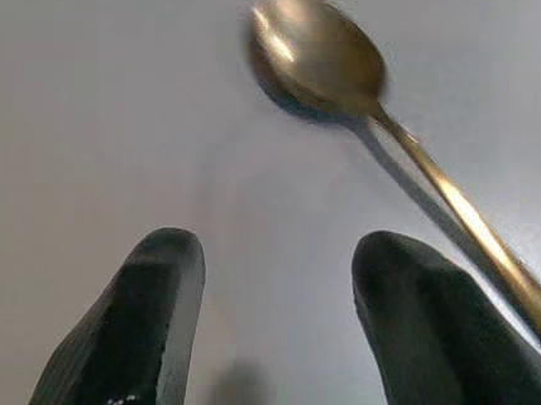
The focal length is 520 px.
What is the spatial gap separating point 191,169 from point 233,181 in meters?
0.015

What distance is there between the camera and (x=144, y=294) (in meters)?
0.072

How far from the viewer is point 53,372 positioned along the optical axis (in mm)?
64

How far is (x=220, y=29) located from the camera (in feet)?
0.674

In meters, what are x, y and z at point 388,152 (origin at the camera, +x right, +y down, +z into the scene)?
(0.040, -0.017, 0.179)

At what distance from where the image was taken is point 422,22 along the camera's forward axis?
0.211 metres

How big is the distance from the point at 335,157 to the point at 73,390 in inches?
5.21

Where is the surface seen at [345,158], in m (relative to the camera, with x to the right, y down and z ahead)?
(0.025, -0.015, 0.177)

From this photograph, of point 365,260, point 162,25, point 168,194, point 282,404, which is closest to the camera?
point 365,260

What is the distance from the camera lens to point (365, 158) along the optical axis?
0.178 meters

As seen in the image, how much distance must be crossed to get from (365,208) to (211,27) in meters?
0.098

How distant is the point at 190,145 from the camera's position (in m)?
0.178

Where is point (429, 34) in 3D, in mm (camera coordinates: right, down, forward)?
(62, -66, 208)

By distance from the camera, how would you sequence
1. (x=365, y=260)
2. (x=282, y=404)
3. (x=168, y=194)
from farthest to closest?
(x=168, y=194)
(x=282, y=404)
(x=365, y=260)

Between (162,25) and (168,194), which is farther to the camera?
(162,25)

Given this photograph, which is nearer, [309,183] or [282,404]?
[282,404]

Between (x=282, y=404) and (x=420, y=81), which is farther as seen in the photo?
(x=420, y=81)

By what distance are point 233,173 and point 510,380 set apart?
12.2cm

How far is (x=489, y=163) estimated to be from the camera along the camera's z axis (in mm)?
178

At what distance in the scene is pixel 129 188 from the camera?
0.168m

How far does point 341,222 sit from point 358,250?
0.060m

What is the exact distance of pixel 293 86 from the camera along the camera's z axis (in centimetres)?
18.6

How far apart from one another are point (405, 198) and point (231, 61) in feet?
0.272
